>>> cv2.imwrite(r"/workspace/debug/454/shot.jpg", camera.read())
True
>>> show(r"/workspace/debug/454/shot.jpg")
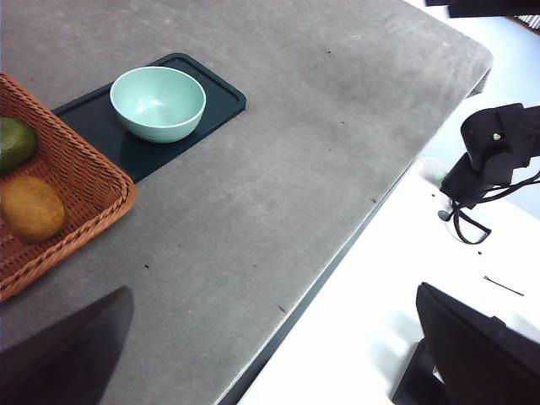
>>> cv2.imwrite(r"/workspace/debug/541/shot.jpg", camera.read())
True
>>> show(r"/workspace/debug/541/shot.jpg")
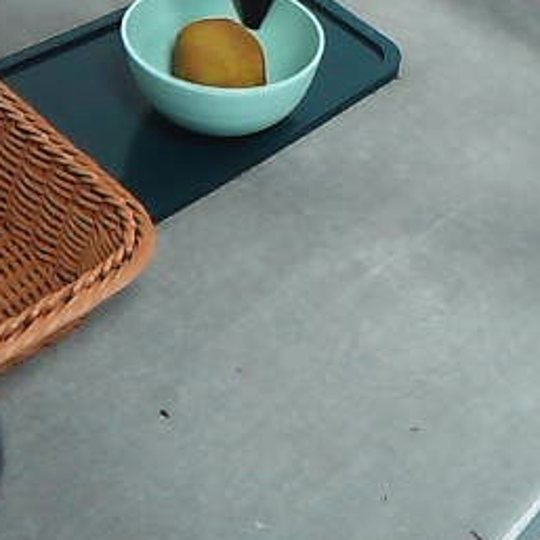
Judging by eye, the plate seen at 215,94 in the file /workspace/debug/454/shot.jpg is 61.5 cm from the camera.
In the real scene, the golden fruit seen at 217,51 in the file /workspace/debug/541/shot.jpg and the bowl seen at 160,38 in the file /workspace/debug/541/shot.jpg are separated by 5.1 cm, point to point.
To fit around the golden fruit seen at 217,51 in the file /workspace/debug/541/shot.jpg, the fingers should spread 5.5 cm.
